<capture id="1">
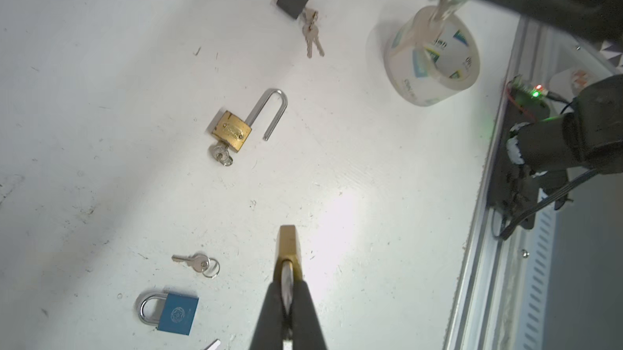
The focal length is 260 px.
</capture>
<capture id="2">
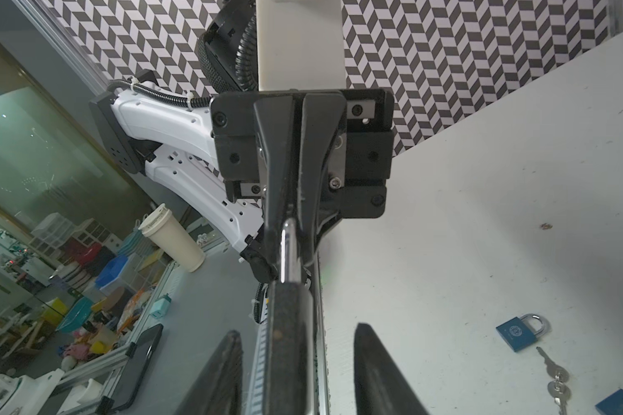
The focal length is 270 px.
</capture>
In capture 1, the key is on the left.
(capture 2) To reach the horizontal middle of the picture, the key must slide left.
